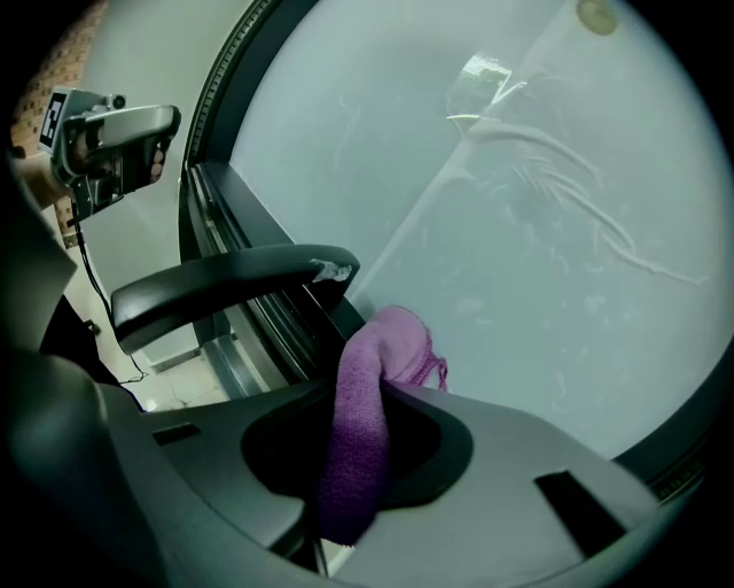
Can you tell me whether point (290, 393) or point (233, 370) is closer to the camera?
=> point (290, 393)
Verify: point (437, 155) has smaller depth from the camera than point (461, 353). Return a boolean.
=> true
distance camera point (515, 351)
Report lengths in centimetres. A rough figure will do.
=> about 10 cm
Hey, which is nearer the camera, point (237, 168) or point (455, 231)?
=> point (455, 231)
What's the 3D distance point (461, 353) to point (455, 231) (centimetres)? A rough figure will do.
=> about 9 cm
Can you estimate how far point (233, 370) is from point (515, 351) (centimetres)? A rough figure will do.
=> about 107 cm
